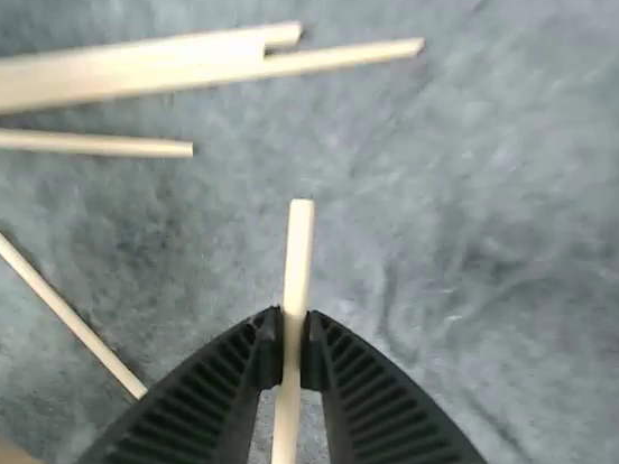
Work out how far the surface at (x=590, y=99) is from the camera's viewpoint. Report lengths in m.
0.204 m, roughly.
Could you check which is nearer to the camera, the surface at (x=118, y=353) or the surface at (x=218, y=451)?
Going with the surface at (x=218, y=451).
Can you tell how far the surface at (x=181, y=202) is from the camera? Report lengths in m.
Estimated at 0.218 m.
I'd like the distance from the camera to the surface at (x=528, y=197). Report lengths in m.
0.207 m, roughly.
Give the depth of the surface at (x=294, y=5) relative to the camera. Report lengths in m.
It's roughly 0.210 m from the lens.
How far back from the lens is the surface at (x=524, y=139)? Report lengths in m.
About 0.206 m from the camera.
